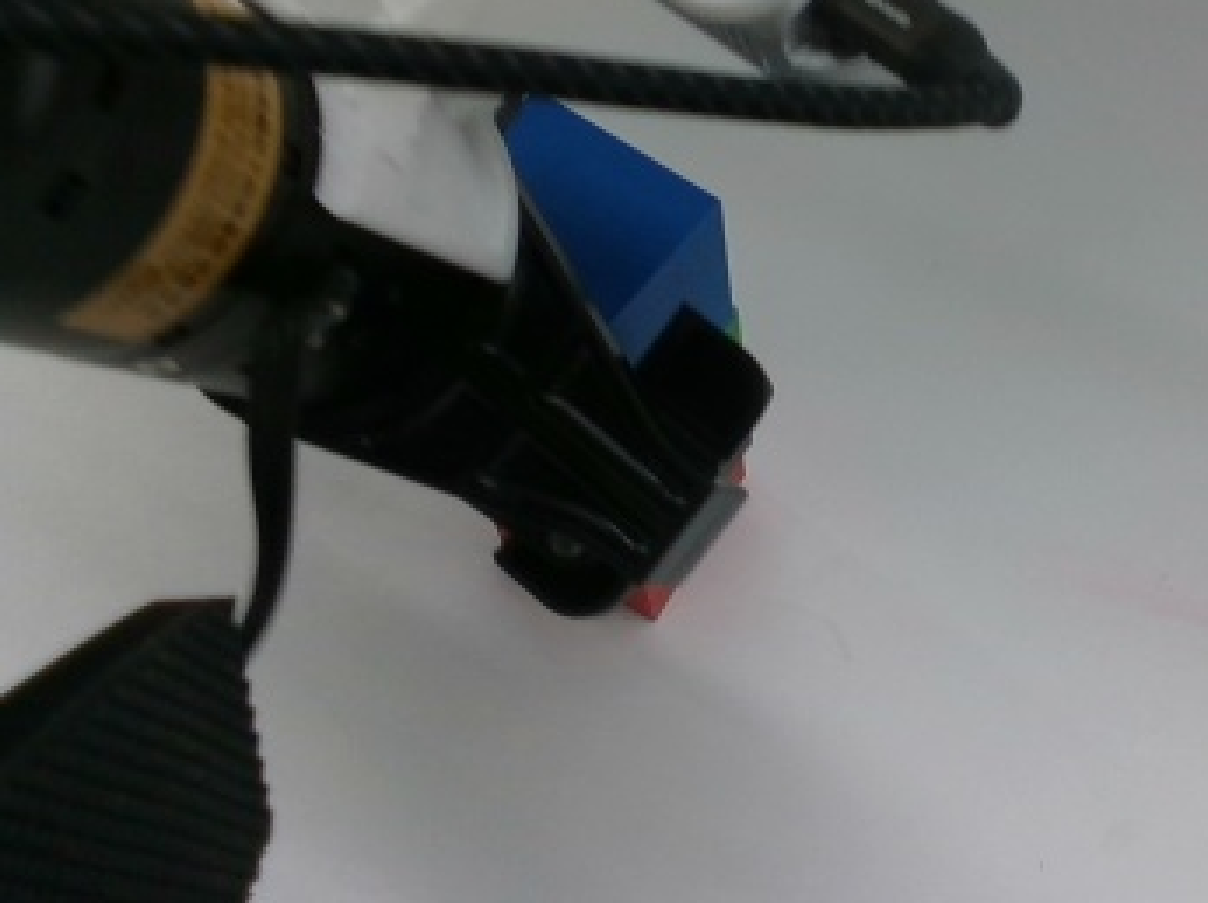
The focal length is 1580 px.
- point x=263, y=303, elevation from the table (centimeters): 23.9
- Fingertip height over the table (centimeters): 31.2
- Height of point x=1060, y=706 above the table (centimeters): 0.0
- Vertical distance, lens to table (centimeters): 43.0
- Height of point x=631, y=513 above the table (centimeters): 15.8
